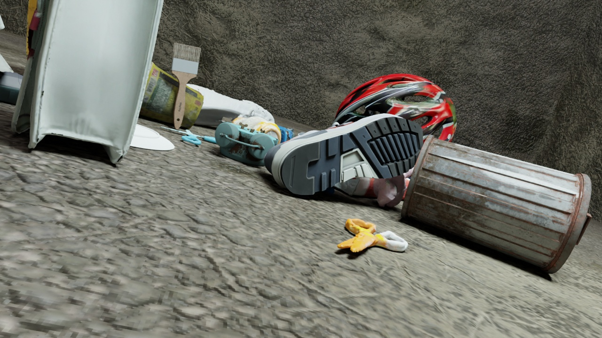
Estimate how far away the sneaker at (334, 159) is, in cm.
60.3
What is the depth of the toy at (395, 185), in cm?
66.0
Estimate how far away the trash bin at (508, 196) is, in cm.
56.5
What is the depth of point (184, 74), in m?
0.73
